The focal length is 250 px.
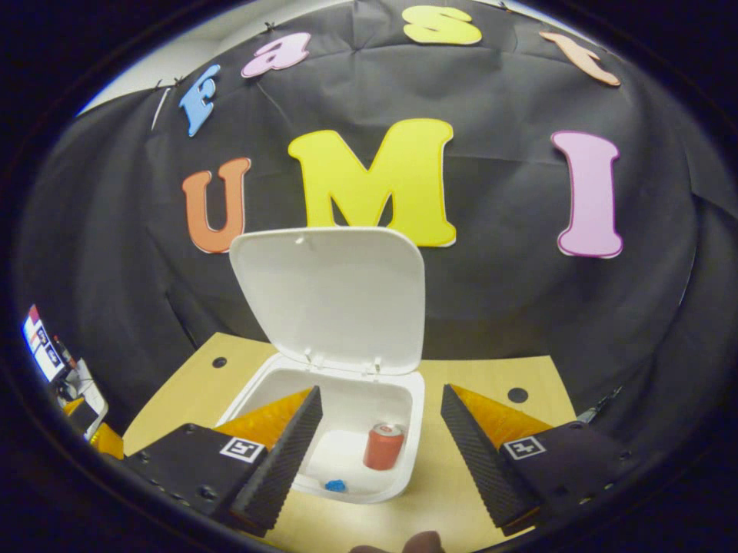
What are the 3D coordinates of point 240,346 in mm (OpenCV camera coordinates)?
(-422, 250, 689)

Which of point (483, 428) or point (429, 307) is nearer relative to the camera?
point (483, 428)

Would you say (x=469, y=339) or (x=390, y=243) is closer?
(x=390, y=243)

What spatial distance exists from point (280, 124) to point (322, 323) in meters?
0.545

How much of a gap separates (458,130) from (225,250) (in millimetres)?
661

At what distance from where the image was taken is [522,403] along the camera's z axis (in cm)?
41.2

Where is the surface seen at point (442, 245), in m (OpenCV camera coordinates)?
(0.144, -0.070, 0.465)

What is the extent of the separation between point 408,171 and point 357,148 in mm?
122

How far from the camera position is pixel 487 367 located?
0.548m

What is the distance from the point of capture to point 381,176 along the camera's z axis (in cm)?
44.7

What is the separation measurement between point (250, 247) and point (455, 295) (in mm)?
416

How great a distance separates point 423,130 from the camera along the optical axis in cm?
39.0

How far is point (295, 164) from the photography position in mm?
484

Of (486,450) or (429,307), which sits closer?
(486,450)

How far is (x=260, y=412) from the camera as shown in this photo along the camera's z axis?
9.9 centimetres

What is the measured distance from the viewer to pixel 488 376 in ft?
1.697

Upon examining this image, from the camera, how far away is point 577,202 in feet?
1.043

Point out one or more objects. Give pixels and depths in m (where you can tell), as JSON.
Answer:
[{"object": "pop can", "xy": [383, 446]}, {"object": "pale wooden worktop", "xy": [487, 376], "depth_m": 0.518}, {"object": "small blue scrap", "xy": [335, 485]}]
